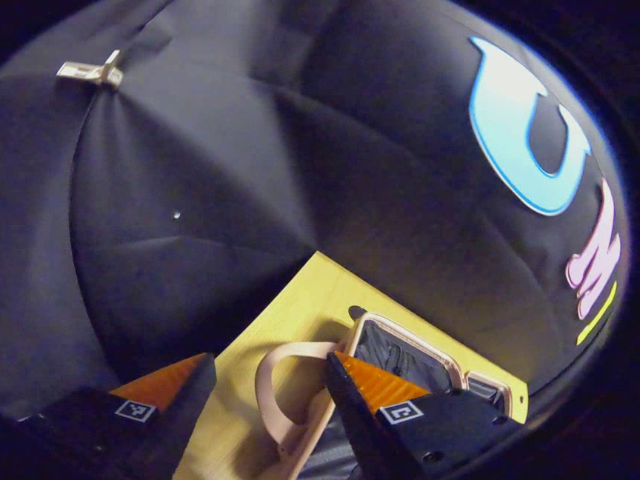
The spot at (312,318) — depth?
36.7 centimetres.

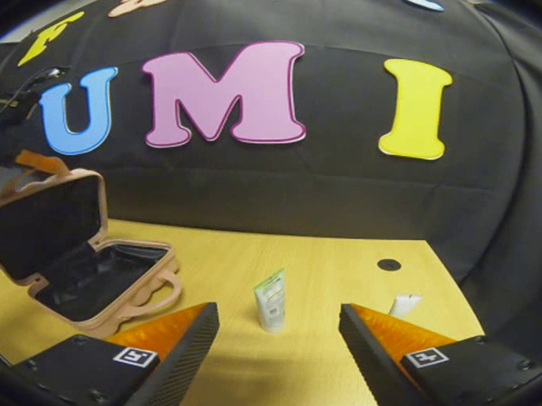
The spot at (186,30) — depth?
43.9 centimetres.

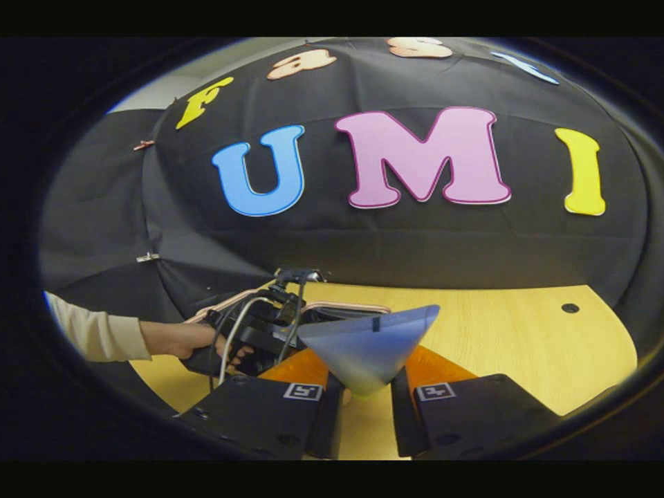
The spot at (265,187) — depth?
59.2 centimetres.

